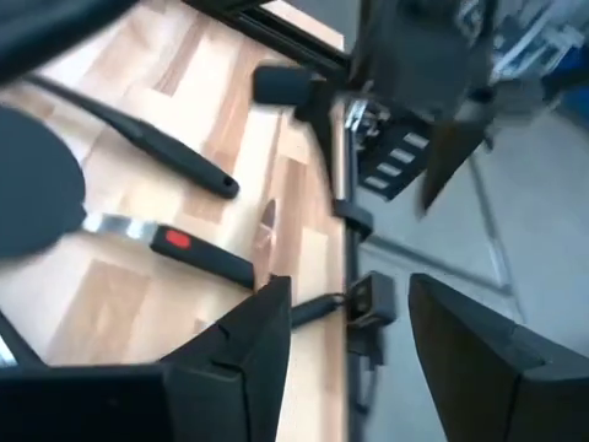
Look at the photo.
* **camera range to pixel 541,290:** 211.4 centimeters
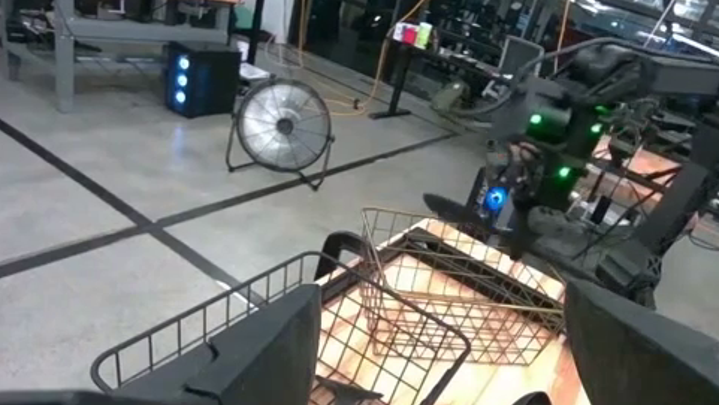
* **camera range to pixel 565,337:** 76.2 centimeters
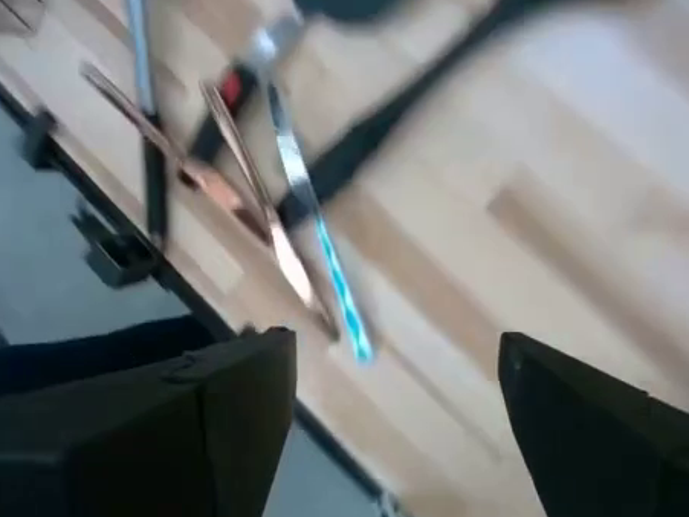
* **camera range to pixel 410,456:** 41.2 centimeters
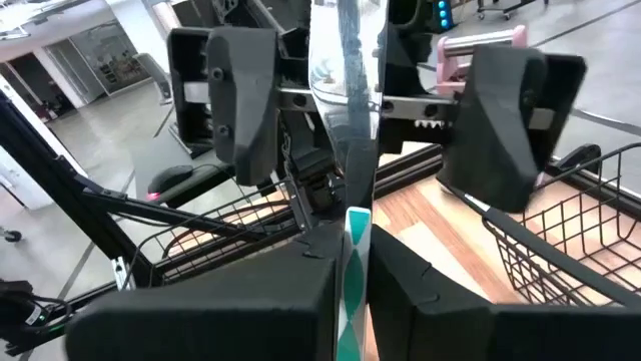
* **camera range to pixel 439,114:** 15.3 centimeters
